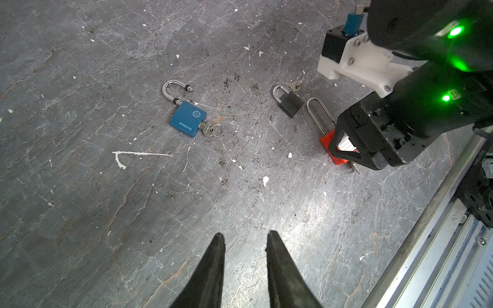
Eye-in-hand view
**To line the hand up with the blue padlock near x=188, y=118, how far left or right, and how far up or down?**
Left: 7.2 cm; up: 1.6 cm

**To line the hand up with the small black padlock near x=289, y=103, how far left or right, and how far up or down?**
Right: 7.0 cm; up: 2.4 cm

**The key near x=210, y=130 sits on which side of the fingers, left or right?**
Left

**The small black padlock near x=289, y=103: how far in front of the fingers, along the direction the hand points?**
20.2 cm

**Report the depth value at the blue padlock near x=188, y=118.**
22.5 cm

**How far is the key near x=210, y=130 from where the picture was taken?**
23.7 cm

